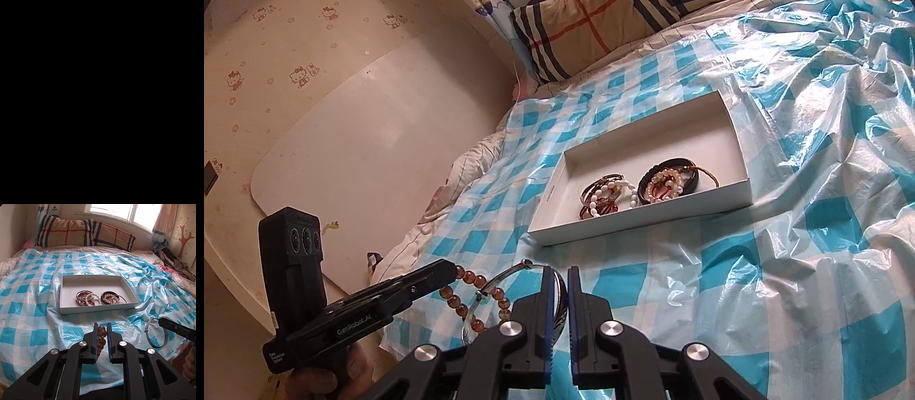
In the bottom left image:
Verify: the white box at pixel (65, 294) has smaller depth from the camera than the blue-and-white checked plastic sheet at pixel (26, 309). no
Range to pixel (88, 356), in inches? ~2.6 inches
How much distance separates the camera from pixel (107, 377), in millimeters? ~150 millimeters
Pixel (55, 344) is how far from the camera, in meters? ~0.196 meters
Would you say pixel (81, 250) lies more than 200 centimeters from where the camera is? no
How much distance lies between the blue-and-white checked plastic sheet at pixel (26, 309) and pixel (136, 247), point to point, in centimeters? ~144.9 centimeters
